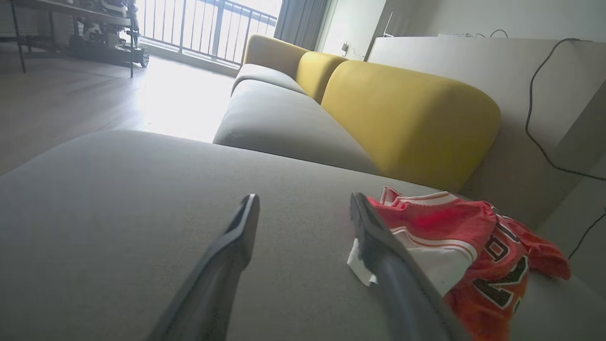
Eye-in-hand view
<question>Which is further into the scene, the spot at pixel (454, 296) or the spot at pixel (269, 141)?</question>
<answer>spot at pixel (269, 141)</answer>
<question>How far back from the lens is the spot at pixel (249, 280)? Use inches. Digits only.</question>
<answer>9.4</answer>
<question>Is the spot at pixel (183, 115) or is the spot at pixel (456, 229) the farther one from the camera?</question>
<answer>spot at pixel (183, 115)</answer>
<question>Tell me how far into the scene the spot at pixel (49, 194) sits, measured from the camera. Use inches. Digits only.</question>
<answer>10.2</answer>
<question>Now find how far the spot at pixel (269, 141) is from the spot at pixel (183, 115). Use inches. Digits only.</question>
<answer>44.2</answer>
<question>Compute the depth of the spot at pixel (347, 263) in camera coordinates. Use inches. Digits only.</question>
<answer>11.6</answer>
